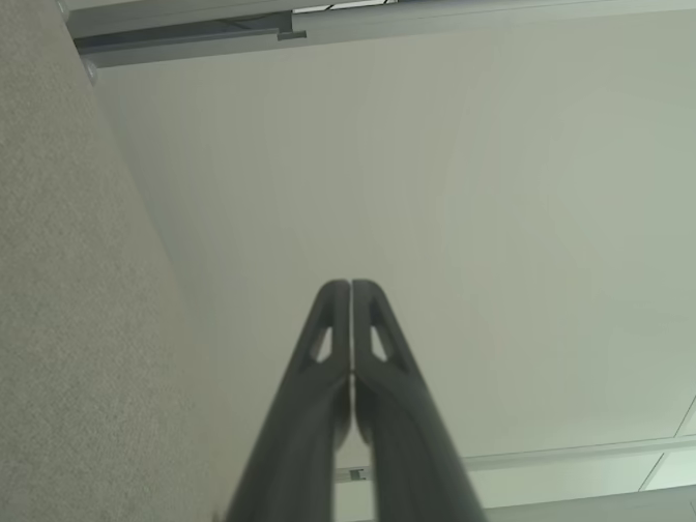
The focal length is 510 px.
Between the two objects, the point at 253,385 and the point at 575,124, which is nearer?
the point at 575,124

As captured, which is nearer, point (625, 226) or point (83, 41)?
point (83, 41)

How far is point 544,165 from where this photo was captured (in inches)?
27.77

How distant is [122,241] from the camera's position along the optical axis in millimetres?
360

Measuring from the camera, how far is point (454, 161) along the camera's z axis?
703 mm

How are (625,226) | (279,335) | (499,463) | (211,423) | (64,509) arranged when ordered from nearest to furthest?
1. (64,509)
2. (211,423)
3. (625,226)
4. (279,335)
5. (499,463)

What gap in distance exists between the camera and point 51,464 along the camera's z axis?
241 millimetres

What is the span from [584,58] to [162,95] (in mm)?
534

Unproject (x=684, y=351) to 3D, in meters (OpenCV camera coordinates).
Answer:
(0.642, 0.173, 0.936)

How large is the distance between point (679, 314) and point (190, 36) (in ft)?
2.971

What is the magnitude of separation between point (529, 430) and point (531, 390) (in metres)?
0.132

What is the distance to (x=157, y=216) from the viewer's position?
0.754 metres

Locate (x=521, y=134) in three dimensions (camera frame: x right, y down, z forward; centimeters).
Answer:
(23.7, -17.3, 67.8)

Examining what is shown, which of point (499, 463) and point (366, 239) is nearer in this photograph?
point (366, 239)

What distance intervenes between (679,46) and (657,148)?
0.139m

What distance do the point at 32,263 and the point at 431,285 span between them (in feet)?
2.175

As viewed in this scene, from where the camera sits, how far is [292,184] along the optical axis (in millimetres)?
725

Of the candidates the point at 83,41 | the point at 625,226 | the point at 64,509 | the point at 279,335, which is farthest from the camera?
the point at 279,335

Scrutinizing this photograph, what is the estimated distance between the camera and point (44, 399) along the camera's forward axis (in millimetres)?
241

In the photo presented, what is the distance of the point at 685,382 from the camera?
992 millimetres

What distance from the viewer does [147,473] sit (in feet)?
1.122

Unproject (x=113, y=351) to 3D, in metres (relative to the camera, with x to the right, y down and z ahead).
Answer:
(-0.145, 0.056, 0.317)

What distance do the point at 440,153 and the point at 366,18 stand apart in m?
0.204
